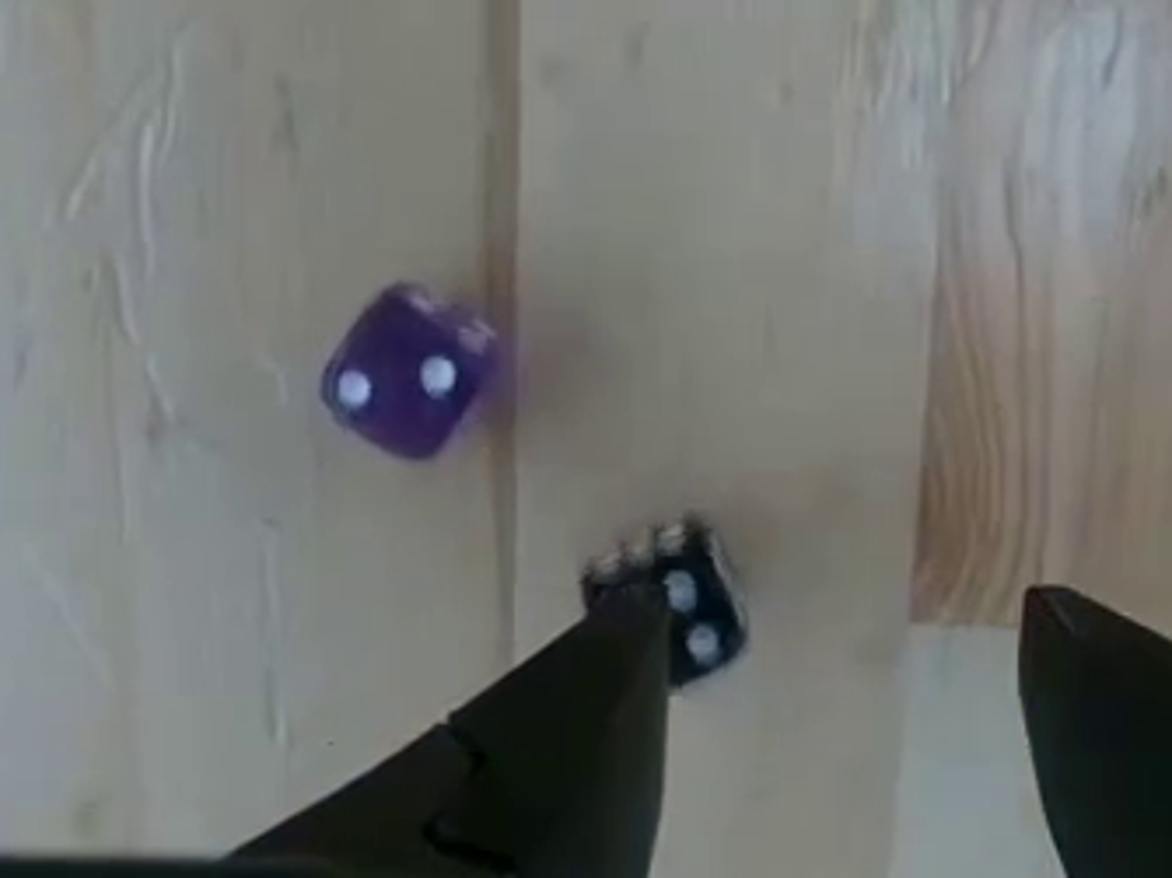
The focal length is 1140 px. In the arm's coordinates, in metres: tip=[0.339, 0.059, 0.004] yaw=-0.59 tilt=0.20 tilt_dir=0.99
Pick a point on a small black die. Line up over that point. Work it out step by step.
Small black die: pixel (673, 557)
Going straight down, the gripper lands at: (839, 581)
Error right in the picture ~ -0.018 m
Error up in the picture ~ 0.004 m
Picture right, in the arm's axes = (cos(yaw), sin(yaw)) = (cos(-0.59), sin(-0.59)) = (0.831, -0.556)
Picture up, in the arm's axes = (-sin(yaw), cos(yaw)) = (0.556, 0.831)
Move = error right * picture right + error up * picture up = -0.018 * (0.831, -0.556) + 0.004 * (0.556, 0.831) = (-0.013, 0.013) m
New position = tip + move = (0.339, 0.059) + (-0.013, 0.013) = (0.326, 0.072) m
Length of the move = sqrt((-0.013)**2 + 0.013**2) = 0.018 m
Lined up to begin with (within 0.02 m)? 0.018 < 0.02, so yes
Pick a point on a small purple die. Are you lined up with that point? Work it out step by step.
Small purple die: pixel (414, 358)
Going straight down, the gripper lands at: (839, 581)
Error right in the picture ~ -0.041 m
Error up in the picture ~ 0.025 m
Picture right, in the arm's axes = (cos(yaw), sin(yaw)) = (cos(-0.59), sin(-0.59)) = (0.831, -0.556)
Picture up, in the arm's axes = (-sin(yaw), cos(yaw)) = (0.556, 0.831)
Move = error right * picture right + error up * picture up = -0.041 * (0.831, -0.556) + 0.025 * (0.556, 0.831) = (-0.020, 0.044) m
New position = tip + move = (0.339, 0.059) + (-0.020, 0.044) = (0.319, 0.103) m
Length of the move = sqrt((-0.020)**2 + 0.044**2) = 0.048 m
Lined up (within 0.02 m)? 0.048 >= 0.02, so no
